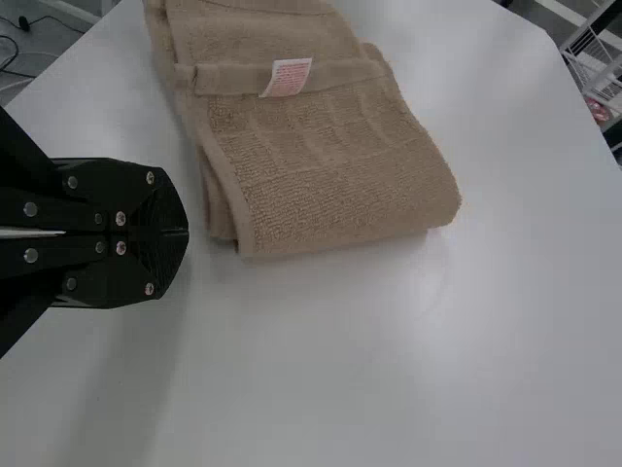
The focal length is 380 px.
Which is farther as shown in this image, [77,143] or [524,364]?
[524,364]

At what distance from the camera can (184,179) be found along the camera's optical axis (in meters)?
0.24

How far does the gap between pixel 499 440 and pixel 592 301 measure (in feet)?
0.58

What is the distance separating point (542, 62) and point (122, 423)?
2.442ft

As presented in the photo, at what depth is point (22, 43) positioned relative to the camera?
1212mm

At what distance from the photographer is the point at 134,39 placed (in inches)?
11.22

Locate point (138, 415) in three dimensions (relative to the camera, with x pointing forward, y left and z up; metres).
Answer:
(0.163, 0.076, -0.079)

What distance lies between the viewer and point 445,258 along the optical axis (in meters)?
0.29

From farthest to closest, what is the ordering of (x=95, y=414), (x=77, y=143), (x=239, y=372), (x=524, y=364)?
(x=524, y=364) > (x=77, y=143) > (x=239, y=372) > (x=95, y=414)

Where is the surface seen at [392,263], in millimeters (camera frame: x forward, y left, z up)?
(263, -53, -22)

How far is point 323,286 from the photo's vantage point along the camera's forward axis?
23.3 centimetres

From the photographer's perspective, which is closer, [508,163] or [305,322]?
[305,322]

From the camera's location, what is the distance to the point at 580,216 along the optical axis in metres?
0.40

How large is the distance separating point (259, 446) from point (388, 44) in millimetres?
436

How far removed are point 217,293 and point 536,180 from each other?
360 millimetres

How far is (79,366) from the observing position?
16.5cm

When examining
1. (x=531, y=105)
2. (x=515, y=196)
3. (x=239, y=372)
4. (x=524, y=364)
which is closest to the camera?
(x=239, y=372)

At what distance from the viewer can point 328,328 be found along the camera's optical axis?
21.9 centimetres

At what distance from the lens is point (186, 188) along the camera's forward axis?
0.23 meters

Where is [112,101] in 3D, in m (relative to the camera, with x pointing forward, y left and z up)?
(0.246, 0.132, 0.084)

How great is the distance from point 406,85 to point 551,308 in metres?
0.26

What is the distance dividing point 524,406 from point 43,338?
26.9 centimetres

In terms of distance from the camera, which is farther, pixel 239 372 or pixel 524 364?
pixel 524 364
